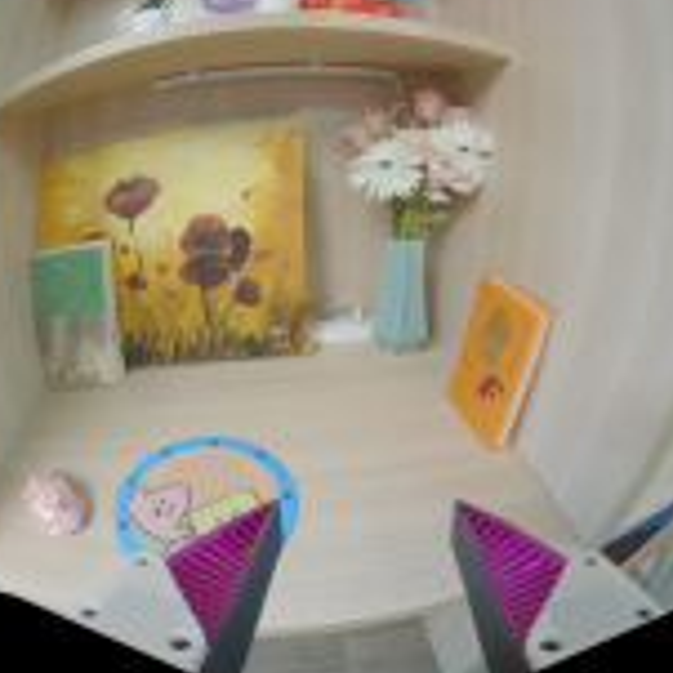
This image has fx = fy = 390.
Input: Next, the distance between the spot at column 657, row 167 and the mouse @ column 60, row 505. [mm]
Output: 660 mm
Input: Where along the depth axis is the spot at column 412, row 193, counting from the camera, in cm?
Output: 54.6 cm
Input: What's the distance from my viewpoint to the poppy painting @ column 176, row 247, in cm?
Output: 58.6 cm
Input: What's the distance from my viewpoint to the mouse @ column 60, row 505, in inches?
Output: 12.5 in
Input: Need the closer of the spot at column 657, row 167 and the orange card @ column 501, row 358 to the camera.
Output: the spot at column 657, row 167
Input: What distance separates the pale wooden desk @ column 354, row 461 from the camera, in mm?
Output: 451 mm
